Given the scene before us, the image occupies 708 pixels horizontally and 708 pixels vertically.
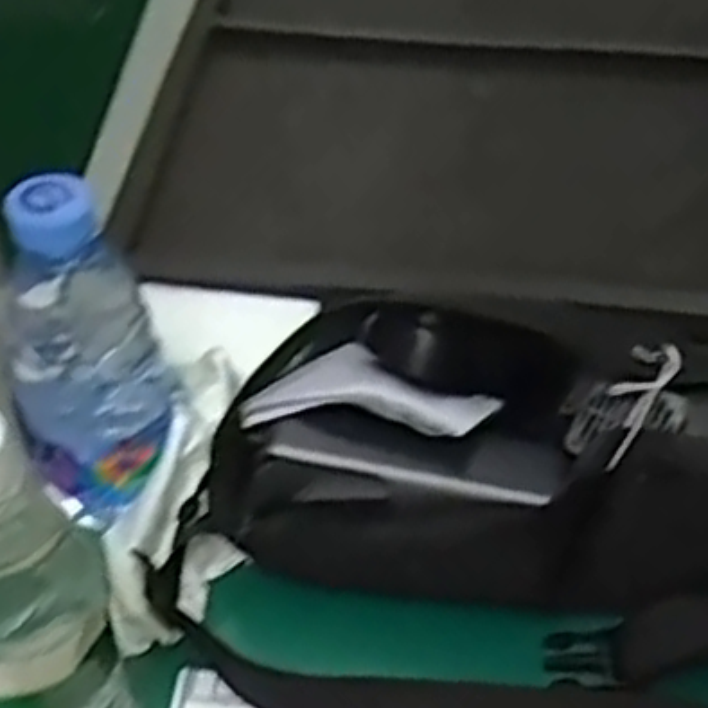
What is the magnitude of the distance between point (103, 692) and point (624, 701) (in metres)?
0.210

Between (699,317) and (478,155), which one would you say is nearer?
(699,317)

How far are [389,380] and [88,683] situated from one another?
18.4cm

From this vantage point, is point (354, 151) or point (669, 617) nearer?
point (669, 617)

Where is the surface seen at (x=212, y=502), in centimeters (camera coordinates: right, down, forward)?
(-6.2, 6.5, 50.0)

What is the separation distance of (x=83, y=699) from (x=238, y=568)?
0.442 feet

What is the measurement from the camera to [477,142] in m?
0.720

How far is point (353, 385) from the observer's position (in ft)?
1.583

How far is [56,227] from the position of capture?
434mm

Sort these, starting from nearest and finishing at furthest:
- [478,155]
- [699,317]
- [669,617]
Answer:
[669,617], [699,317], [478,155]

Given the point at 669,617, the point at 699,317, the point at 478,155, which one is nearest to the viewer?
the point at 669,617

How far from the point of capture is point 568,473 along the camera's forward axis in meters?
0.462

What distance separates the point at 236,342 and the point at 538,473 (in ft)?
0.625

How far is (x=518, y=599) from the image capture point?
1.575 ft

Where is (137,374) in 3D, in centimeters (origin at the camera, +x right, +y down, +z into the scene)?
(-9.1, 0.9, 48.4)

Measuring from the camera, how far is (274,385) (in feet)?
1.631

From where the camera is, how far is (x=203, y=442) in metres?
0.507

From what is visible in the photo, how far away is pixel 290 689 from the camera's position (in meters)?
0.445

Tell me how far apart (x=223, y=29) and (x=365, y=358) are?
0.394 m

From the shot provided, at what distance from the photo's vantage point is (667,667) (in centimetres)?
45.7

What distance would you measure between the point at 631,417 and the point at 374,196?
0.286 meters

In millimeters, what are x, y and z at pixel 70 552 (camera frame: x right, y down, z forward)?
(-131, 91, 520)

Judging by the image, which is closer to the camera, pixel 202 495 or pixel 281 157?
pixel 202 495
